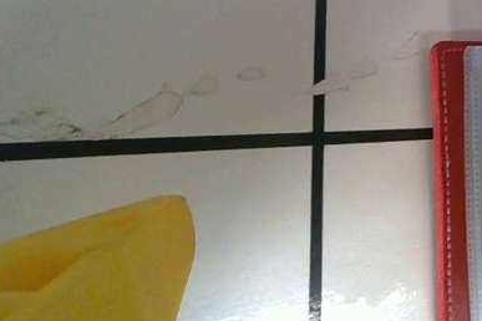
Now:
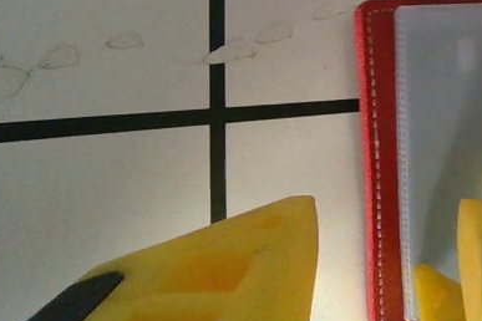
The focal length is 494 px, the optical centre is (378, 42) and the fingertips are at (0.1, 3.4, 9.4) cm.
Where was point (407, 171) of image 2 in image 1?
[479, 187]
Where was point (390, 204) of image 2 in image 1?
[458, 218]
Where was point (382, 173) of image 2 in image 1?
[452, 190]
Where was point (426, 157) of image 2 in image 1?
out of view
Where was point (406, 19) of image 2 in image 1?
[474, 57]
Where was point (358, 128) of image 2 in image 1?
[430, 153]
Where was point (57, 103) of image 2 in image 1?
[201, 123]
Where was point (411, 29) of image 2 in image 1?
[478, 66]
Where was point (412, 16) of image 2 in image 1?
[479, 55]
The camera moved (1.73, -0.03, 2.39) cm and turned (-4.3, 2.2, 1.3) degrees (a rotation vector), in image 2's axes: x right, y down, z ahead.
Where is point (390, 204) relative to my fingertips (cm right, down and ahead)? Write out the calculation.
Match in image 1: (458, 218)
Lens distortion: small
Without the rotation = (458, 218) rotated by (4.3, -2.2, -1.3) degrees = (440, 175)
Shift in x = 440 − 390 = 50 px
Pixels from centre = 440 − 378 = 62 px
Depth = (focal length × move right − pixels from centre × move ahead) / shift = (494 × 1.73 − 62 × 2.39) / 50 = (854.62 − 148.18) / 50 = 706.44 / 50 = 14.1 cm
Right of the camera = (x − centre x) × depth / focal length = (390 − 378) × 14.1 / 494 = 0.3 cm
Down from the camera = (y − centre y) × depth / focal length = (204 − 42) × 14.1 / 494 = 4.6 cm
From the fingertips = (right, down, depth) − fingertips = (0.3, 4.6, 14.1) − (0.1, 3.4, 9.4) = (0.2, 1.2, 4.7) cm
Would the fingertips close on that exact spot? no
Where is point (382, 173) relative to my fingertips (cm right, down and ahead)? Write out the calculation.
Match in image 1: (452, 190)
Lens distortion: small
Without the rotation = (452, 190) rotated by (4.3, -2.2, -1.3) degrees = (434, 148)
Shift in x = 434 − 382 = 52 px
Pixels from centre = 434 − 378 = 56 px
Depth = (focal length × move right − pixels from centre × move ahead) / shift = (494 × 1.73 − 56 × 2.39) / 52 = (854.62 − 133.84) / 52 = 720.78 / 52 = 13.9 cm
Right of the camera = (x − centre x) × depth / focal length = (382 − 378) × 13.9 / 494 = 0.1 cm
Down from the camera = (y − centre y) × depth / focal length = (173 − 42) × 13.9 / 494 = 3.7 cm
From the fingertips = (right, down, depth) − fingertips = (0.1, 3.7, 13.9) − (0.1, 3.4, 9.4) = (0.0, 0.3, 4.5) cm
Would the fingertips close on that exact spot? no
